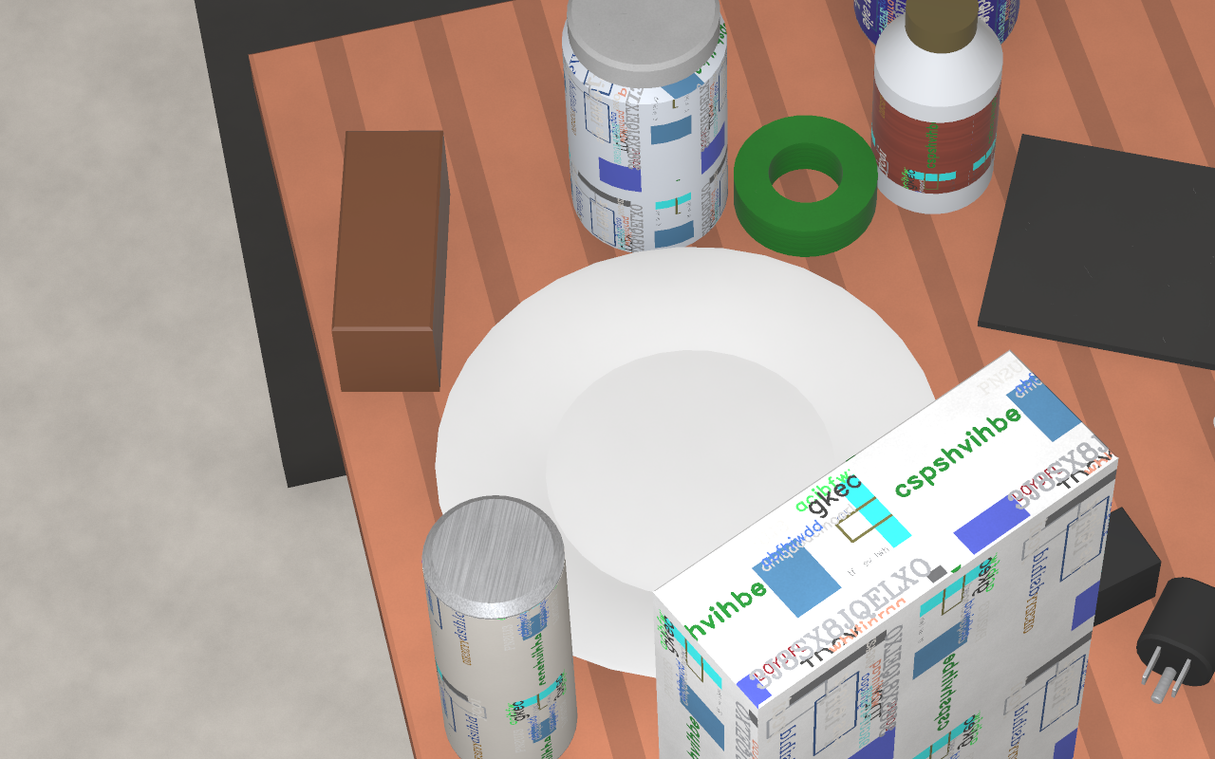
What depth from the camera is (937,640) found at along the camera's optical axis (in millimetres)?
1326

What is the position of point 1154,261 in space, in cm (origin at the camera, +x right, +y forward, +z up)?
(23.3, 164.1, 5.0)

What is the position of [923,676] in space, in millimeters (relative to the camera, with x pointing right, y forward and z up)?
(110, 1341, -104)

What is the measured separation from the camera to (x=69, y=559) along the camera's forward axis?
2.524 m

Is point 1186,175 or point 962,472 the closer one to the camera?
point 962,472

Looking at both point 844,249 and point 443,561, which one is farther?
point 844,249

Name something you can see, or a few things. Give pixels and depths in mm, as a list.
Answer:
- plate (667,416): 1605 mm

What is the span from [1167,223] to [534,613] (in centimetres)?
38.7

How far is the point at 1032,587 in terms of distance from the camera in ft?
4.424

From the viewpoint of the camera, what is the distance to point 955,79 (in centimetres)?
159.5

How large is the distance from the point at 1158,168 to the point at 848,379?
0.581 feet

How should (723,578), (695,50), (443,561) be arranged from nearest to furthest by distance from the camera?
(723,578) < (443,561) < (695,50)

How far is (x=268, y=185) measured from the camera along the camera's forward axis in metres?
2.275

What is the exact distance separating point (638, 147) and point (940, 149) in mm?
133

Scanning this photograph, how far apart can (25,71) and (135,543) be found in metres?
0.408

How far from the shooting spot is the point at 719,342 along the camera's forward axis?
162.3cm

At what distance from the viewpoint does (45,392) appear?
2.597 metres

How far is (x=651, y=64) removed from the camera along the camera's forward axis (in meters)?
1.547
